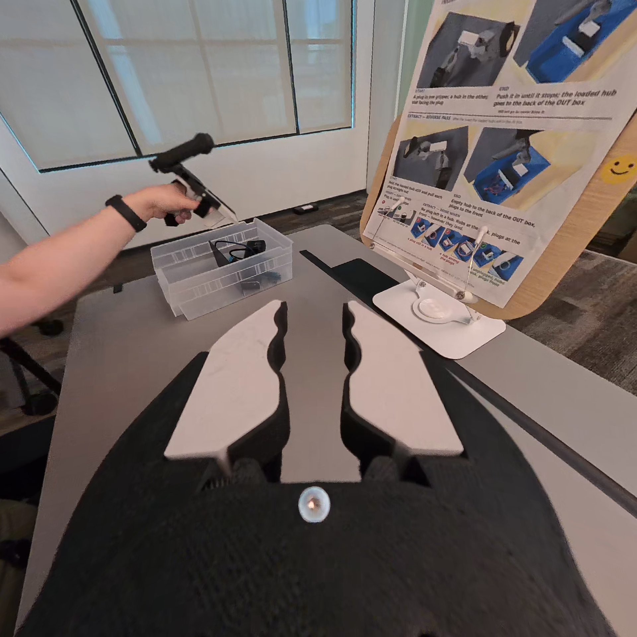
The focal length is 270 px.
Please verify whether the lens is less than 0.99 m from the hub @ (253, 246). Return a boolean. True
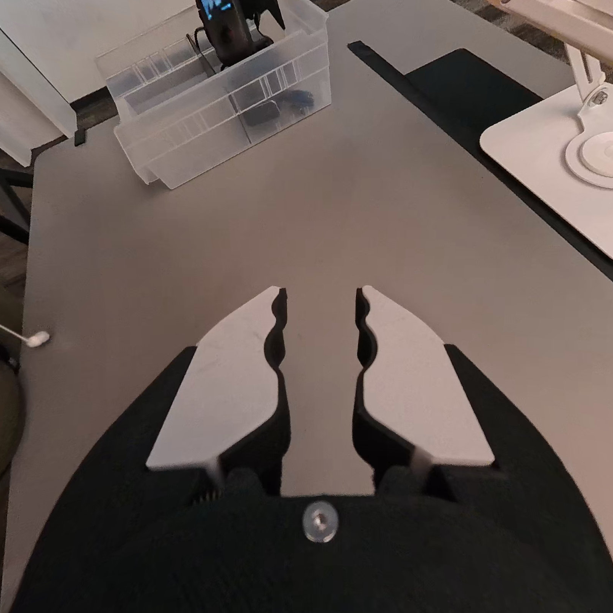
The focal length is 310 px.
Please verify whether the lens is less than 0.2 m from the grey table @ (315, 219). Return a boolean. False
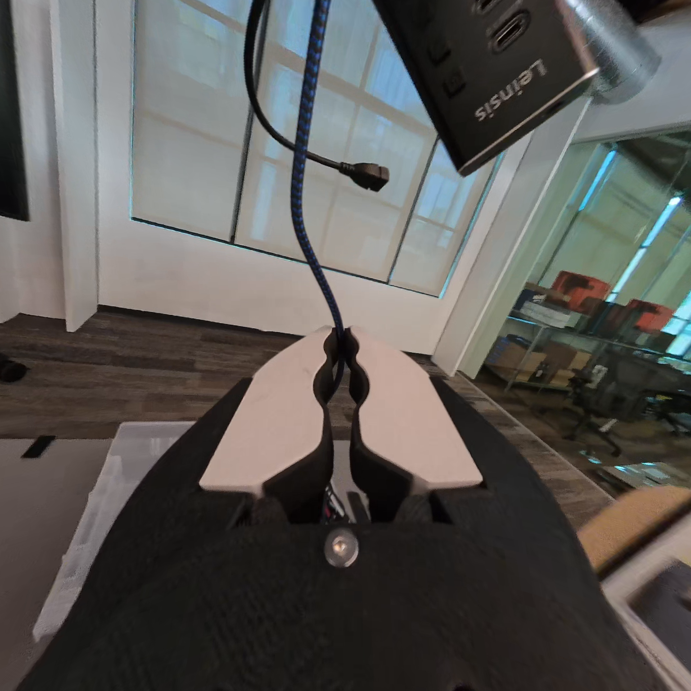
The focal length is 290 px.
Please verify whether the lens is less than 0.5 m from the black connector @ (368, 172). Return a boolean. True
